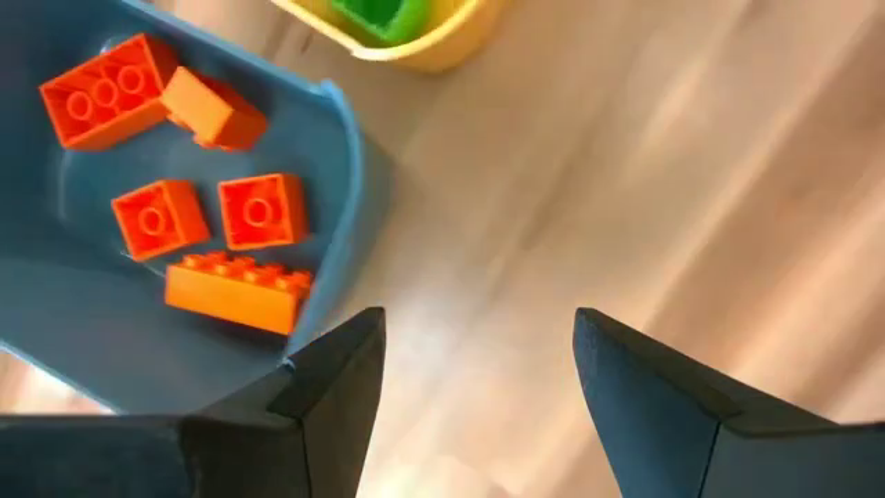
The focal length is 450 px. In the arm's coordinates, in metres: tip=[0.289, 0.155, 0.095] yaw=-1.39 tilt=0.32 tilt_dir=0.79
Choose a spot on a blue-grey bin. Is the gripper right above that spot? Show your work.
Blue-grey bin: at (325, 165)
Going straight down, the gripper lands at: (510, 273)
Error right in the picture ≈ -0.091 m
Error up in the picture ≈ 0.053 m
Picture right, in the arm's axes = (cos(yaw), sin(yaw)) = (cos(-1.39), sin(-1.39)) = (0.180, -0.984)
Picture up, in the arm's axes = (-sin(yaw), cos(yaw)) = (0.984, 0.180)
Move = error right * picture right + error up * picture up = -0.091 * (0.180, -0.984) + 0.053 * (0.984, 0.180) = (0.036, 0.099) m
New position = tip + move = (0.289, 0.155) + (0.036, 0.099) = (0.325, 0.254) m
Length of the move = sqrt(0.036^2 + 0.099^2) = 0.105 m
Lined up (within 0.02 m)? 0.105 >= 0.02, so no
